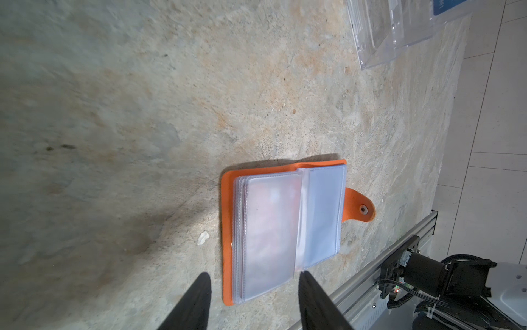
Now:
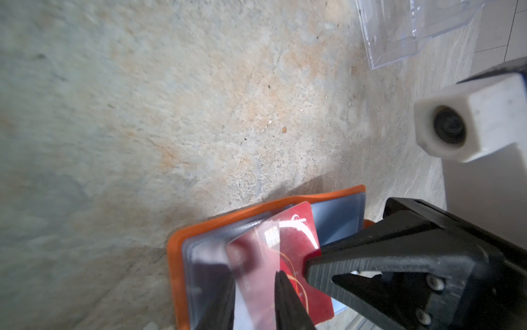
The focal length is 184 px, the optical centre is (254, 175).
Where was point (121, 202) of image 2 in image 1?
[195, 146]
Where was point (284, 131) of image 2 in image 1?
[294, 112]
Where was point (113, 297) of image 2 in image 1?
[187, 207]
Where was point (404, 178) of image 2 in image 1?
[392, 165]
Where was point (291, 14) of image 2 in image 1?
[301, 28]
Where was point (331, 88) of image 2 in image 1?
[329, 82]
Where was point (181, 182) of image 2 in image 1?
[228, 138]
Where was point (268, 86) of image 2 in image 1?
[284, 78]
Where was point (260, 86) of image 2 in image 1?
[278, 79]
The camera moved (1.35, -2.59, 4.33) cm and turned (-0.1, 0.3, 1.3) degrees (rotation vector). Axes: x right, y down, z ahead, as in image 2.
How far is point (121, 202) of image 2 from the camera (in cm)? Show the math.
Match in image 1: (195, 146)
Lens distortion: small
Corrected for the turn = (195, 146) rotated by (0.1, -0.3, -1.3) degrees = (193, 147)
Shift in x = 193 - 121 = 72 px
Pixels from centre = 193 - 254 = -61 px
Depth = (focal length * move right - pixels from centre * move ahead) / shift = (184 * 1.35 - (-61) * 4.33) / 72 = (248.4 - (-264.13)) / 72 = 512.53 / 72 = 7.1 cm
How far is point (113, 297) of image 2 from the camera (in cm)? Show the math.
Match in image 1: (187, 207)
Lens distortion: small, but non-square pixels can throw off triangulation
Depth ~ 7.3 cm
